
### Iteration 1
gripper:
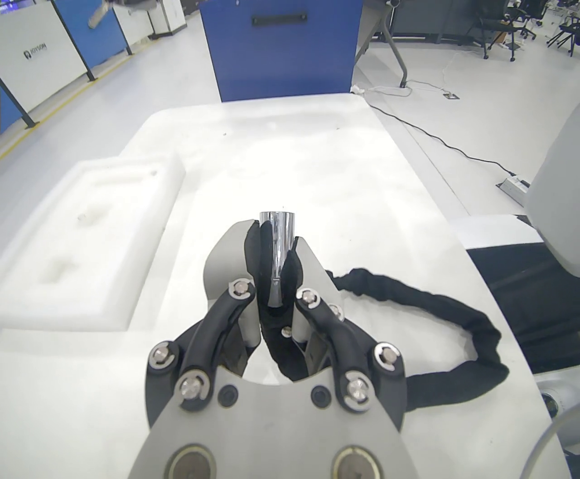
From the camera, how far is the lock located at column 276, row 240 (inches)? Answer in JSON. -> {"result_in": 4.5}
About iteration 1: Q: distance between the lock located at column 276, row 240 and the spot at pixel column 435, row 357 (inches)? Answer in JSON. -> {"result_in": 8.1}

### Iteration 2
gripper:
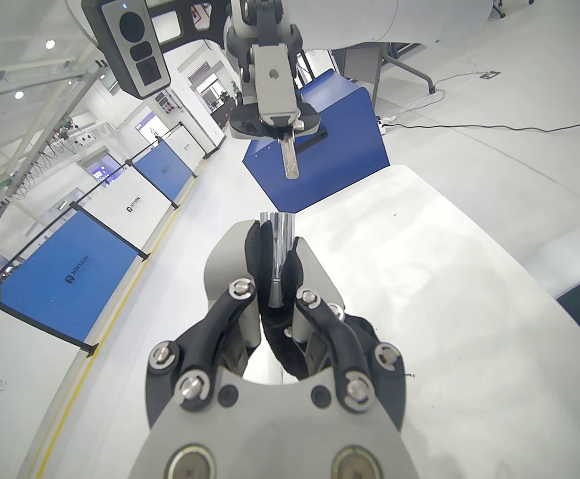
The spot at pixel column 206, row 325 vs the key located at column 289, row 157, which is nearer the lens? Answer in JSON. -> {"result": "spot at pixel column 206, row 325"}
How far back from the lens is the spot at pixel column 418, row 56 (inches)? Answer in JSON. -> {"result_in": 110.7}
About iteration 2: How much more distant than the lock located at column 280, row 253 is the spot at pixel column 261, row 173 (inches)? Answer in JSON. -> {"result_in": 23.8}
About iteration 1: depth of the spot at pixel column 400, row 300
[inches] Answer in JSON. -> {"result_in": 8.9}

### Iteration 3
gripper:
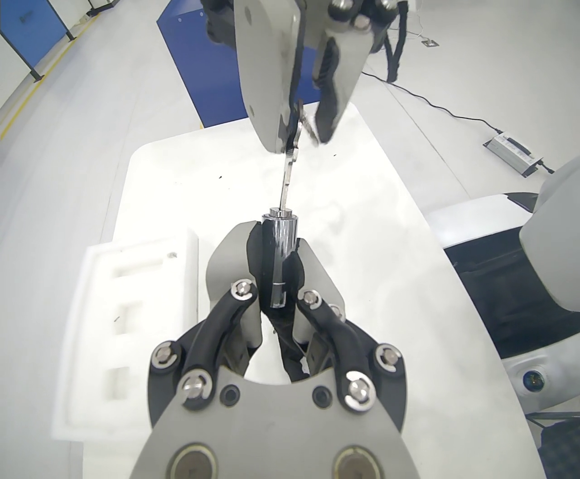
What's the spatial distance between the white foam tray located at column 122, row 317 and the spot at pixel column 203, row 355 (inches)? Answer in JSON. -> {"result_in": 13.8}
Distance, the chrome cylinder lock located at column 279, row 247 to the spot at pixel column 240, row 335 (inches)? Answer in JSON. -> {"result_in": 1.7}
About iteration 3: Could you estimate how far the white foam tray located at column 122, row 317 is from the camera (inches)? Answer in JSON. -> {"result_in": 12.9}
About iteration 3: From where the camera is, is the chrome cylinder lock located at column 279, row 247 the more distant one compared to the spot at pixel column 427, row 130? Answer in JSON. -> {"result": false}
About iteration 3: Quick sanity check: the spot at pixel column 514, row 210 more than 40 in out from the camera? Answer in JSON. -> {"result": false}
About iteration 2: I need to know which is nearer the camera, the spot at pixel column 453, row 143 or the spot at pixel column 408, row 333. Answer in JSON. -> {"result": "spot at pixel column 408, row 333"}
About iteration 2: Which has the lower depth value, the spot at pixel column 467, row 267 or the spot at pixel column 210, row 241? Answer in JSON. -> {"result": "spot at pixel column 467, row 267"}
